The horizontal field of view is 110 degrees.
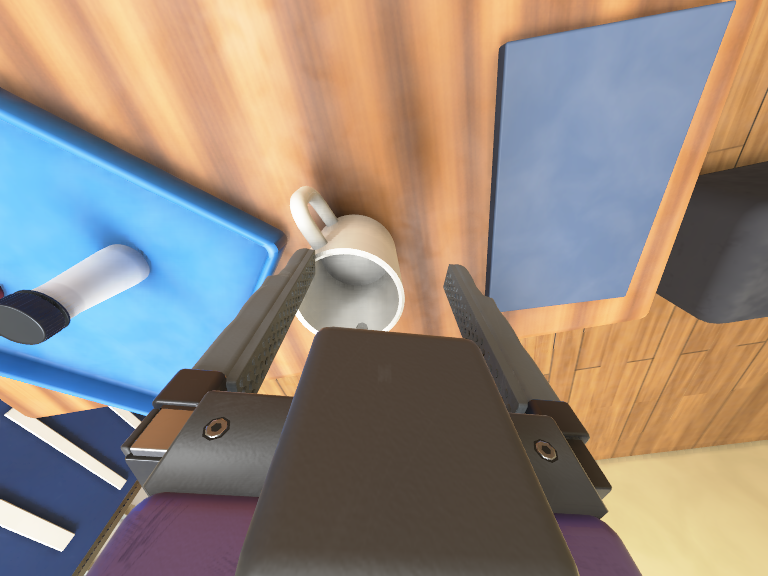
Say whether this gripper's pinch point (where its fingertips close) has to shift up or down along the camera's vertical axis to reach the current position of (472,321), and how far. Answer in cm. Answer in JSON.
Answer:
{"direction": "down", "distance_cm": 2.7}

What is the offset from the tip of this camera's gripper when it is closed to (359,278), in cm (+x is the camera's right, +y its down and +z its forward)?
(-2.3, 0.2, 10.3)

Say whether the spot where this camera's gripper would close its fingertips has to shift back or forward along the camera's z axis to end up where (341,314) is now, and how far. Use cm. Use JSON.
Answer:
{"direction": "forward", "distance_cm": 6.4}

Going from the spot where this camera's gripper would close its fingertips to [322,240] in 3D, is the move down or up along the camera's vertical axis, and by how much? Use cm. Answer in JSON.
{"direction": "up", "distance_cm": 2.0}

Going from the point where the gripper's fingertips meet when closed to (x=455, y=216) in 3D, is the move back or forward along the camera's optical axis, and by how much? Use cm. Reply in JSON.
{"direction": "forward", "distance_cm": 7.8}

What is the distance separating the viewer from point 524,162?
8.29 inches

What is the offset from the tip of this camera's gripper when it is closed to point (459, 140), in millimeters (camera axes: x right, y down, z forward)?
(61, -105, 46)

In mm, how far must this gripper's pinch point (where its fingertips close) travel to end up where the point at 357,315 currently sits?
78

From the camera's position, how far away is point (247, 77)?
0.630ft

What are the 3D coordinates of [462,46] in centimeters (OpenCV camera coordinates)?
(5.4, -16.5, 18.5)

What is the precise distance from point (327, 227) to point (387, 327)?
0.098m

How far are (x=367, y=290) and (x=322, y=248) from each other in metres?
0.096

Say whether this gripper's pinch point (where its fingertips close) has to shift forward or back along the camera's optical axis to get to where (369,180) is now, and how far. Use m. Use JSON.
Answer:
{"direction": "forward", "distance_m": 0.061}

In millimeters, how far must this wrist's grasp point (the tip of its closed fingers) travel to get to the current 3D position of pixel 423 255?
107

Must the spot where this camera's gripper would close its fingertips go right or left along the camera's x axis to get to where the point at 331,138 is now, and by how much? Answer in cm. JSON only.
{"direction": "left", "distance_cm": 4.0}

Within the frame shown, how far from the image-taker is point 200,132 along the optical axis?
209 mm

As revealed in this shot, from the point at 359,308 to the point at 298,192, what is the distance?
109 mm

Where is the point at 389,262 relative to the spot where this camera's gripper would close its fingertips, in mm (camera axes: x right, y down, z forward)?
(5, -5, 13)

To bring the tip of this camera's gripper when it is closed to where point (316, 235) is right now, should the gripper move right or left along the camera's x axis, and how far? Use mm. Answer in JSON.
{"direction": "left", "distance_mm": 42}

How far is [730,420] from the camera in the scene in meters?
1.694
